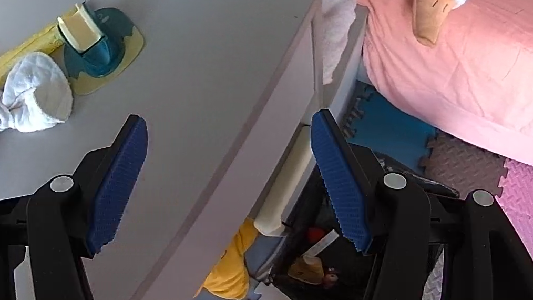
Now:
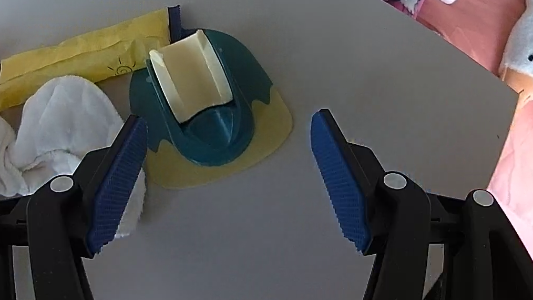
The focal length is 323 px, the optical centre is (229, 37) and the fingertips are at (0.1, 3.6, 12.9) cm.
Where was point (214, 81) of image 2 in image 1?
[90, 27]
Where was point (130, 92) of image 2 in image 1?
[64, 53]
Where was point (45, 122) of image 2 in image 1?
[18, 76]
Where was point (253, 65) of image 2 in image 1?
[126, 20]
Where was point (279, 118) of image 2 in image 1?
[137, 41]
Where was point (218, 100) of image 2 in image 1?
[96, 37]
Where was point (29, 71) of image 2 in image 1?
[9, 60]
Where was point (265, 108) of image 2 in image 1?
[130, 38]
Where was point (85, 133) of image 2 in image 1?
[39, 76]
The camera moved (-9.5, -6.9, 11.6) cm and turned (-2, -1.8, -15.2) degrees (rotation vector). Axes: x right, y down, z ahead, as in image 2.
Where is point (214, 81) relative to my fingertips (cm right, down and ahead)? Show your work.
In image 1: (90, 27)
Lens distortion: too large to triangulate
Depth ≈ 13.9 cm
Right of the camera = (x − centre x) × depth / focal length = (214 − 229) × 13.9 / 323 = -0.6 cm
Down from the camera = (y − centre y) × depth / focal length = (81 − 37) × 13.9 / 323 = 1.9 cm
From the fingertips = (right, down, depth) − fingertips = (-0.6, 1.9, 13.9) − (0.1, 3.6, 12.9) = (-0.7, -1.7, 1.0) cm
Would the fingertips close on that exact spot? maybe
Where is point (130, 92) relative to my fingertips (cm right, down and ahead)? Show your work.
In image 1: (64, 53)
Lens distortion: too large to triangulate
Depth ≈ 18.4 cm
Right of the camera ≈ -5.9 cm
Down from the camera ≈ 3.3 cm
From the fingertips = (right, down, depth) − fingertips = (-5.9, 3.3, 18.4) − (0.1, 3.6, 12.9) = (-6.0, -0.3, 5.5) cm
Would the fingertips close on that exact spot? no
